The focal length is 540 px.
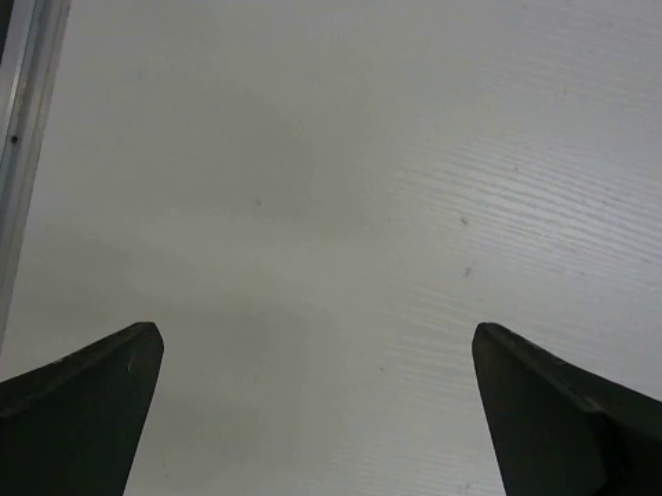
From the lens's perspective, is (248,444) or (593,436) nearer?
(593,436)

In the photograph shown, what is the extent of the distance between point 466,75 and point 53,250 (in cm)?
20.5

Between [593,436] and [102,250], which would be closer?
[593,436]

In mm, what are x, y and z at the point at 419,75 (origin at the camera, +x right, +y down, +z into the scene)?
(41, -79, 250)

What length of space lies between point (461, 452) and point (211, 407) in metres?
0.123

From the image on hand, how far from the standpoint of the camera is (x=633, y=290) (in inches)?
10.28

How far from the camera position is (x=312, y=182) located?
0.249m

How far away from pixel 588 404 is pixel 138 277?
0.677 feet

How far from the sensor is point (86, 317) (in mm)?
244

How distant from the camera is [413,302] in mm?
254

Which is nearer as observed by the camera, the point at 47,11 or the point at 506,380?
the point at 506,380

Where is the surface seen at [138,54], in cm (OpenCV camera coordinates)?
(-8.5, -8.5, 24.1)

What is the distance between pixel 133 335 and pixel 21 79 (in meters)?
0.186

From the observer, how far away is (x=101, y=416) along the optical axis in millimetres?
114

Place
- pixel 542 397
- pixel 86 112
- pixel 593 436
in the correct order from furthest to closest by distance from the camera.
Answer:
pixel 86 112 > pixel 542 397 > pixel 593 436

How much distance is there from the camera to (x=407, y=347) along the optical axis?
0.255 meters

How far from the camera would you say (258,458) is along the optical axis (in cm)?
25.2

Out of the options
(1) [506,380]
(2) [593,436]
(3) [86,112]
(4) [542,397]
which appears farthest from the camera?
(3) [86,112]

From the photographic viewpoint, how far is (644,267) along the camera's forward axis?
0.261m

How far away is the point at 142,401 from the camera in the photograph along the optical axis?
0.137 meters

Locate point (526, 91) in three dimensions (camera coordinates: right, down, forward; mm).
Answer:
(91, -73, 254)

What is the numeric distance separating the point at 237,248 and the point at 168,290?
1.45 inches

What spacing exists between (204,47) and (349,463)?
8.06 inches
